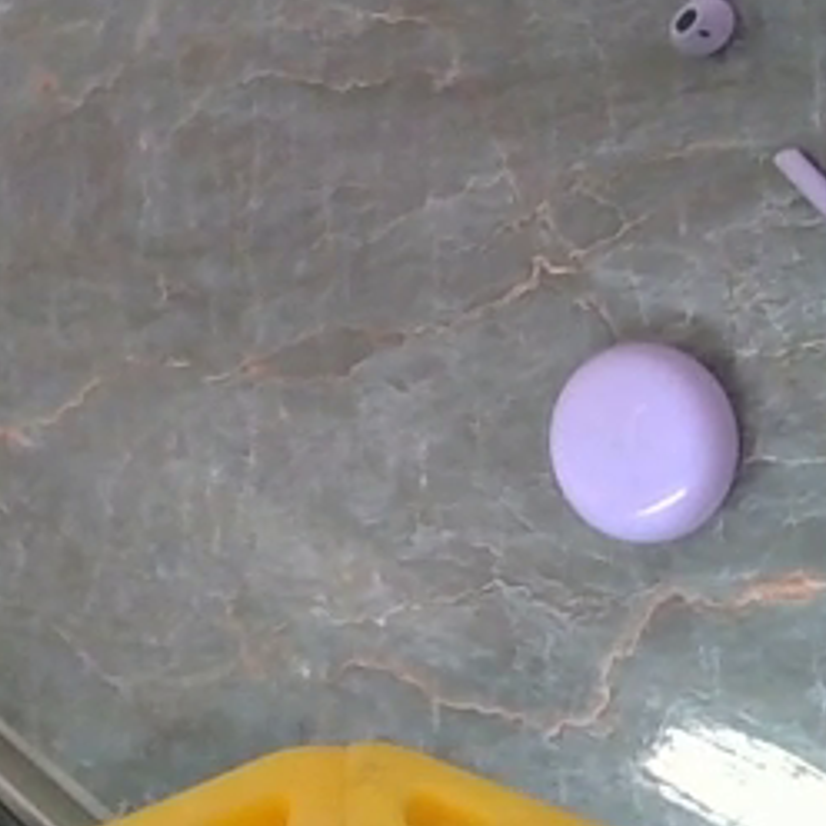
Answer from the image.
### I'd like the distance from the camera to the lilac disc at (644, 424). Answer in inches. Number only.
12.4

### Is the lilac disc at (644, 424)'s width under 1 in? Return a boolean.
False

